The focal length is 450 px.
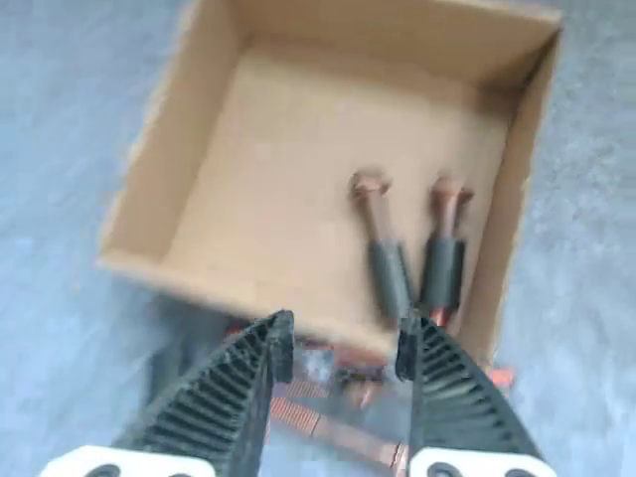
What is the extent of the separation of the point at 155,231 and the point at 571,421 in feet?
0.68

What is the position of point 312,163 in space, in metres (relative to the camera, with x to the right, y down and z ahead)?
(-0.009, -0.039, 0.231)

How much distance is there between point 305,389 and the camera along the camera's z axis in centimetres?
21.3

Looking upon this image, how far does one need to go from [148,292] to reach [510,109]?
20.5cm

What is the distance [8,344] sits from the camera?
233mm

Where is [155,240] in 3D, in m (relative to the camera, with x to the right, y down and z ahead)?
(-0.083, 0.001, 0.215)

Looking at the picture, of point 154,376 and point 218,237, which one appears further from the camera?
point 218,237

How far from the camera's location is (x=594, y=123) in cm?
22.3

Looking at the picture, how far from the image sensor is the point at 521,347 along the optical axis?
0.21 meters

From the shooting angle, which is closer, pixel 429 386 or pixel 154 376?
pixel 429 386

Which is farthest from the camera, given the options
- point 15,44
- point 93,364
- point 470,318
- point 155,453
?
point 15,44

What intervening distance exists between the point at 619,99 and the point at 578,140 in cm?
3.0

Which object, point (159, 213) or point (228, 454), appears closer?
point (228, 454)

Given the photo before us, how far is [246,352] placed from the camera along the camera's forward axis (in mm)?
107

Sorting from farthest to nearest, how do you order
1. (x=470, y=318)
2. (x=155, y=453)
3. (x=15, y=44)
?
(x=15, y=44), (x=470, y=318), (x=155, y=453)

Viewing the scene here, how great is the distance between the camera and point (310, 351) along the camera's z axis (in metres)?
0.22

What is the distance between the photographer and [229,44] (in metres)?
0.23

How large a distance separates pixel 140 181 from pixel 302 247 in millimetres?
80

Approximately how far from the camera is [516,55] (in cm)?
20.4

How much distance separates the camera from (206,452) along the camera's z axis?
7.8 centimetres

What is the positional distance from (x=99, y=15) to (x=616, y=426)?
0.35 metres

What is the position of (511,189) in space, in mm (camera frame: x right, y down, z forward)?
(76, -21, 189)

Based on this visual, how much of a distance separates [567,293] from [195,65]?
0.20m
